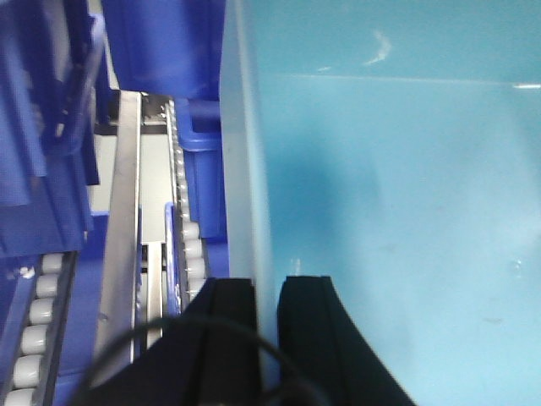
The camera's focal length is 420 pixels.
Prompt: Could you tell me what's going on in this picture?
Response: A pale blue, smooth-walled container fills the right side, with a dark two-fingered gripper at the bottom edge straddling its rim. On the left are tracks of small white rollers and metal rails, with darker blue plastic bins around them.

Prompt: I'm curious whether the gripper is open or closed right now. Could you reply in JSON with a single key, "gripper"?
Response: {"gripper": "open"}

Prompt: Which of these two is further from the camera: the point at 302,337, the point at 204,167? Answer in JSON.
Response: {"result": "point at 204,167"}

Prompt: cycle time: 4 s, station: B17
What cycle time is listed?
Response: 4 s

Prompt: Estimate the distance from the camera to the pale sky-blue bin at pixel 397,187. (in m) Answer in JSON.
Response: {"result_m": 0.215}

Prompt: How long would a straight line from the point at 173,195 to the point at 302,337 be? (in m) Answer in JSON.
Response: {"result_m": 0.573}

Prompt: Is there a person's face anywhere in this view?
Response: No, there's no face in view.

